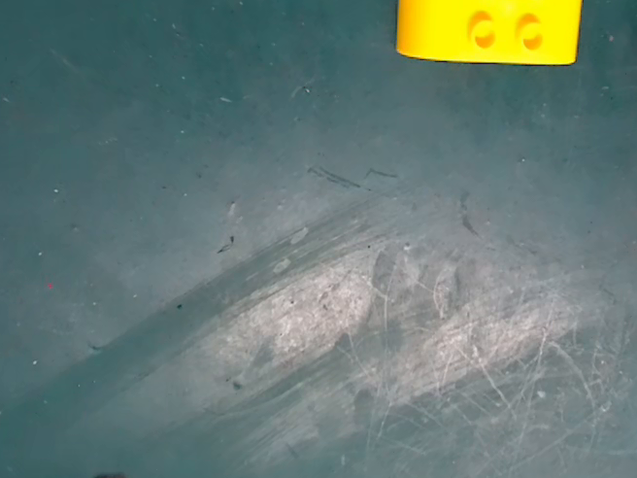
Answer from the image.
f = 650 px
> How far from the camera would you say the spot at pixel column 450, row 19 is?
7.6 in
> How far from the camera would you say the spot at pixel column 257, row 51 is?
8.4 in
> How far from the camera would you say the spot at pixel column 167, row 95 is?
8.5 in
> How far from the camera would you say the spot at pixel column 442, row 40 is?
7.8 in
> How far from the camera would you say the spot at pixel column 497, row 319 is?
9.9 in
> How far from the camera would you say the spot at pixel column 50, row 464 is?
10.1 in
